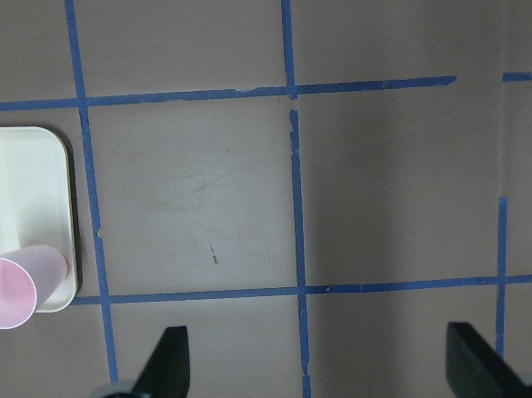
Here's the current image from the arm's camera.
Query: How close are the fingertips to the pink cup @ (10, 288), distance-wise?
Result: 44.1cm
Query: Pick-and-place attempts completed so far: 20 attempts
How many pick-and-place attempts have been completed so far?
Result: So far, 20 attempts have been completed.
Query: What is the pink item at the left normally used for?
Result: Holding drinks
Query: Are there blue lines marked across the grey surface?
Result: Yes, there are.
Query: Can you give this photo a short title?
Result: Cup and tray on a blue-lined grid
